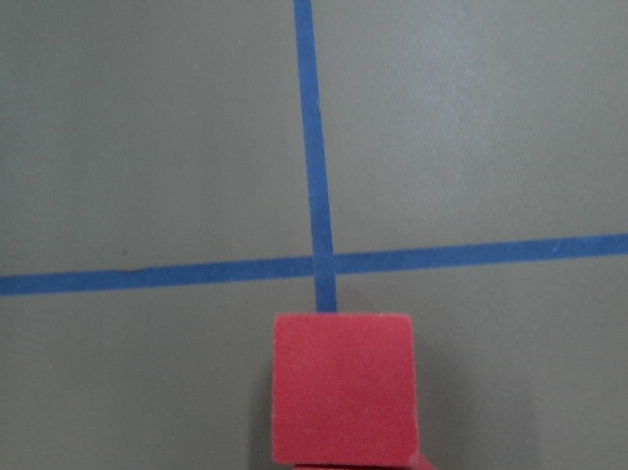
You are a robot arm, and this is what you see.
- Where along the depth axis is the crossing seen at (x=322, y=266), counting from the camera?
- 24.7 cm
- Give the depth of the point at (x=514, y=231) relative to the camera.
- 24.2 cm
- From where this photo was taken, how far away is the point at (x=202, y=351)?
- 24.3 cm
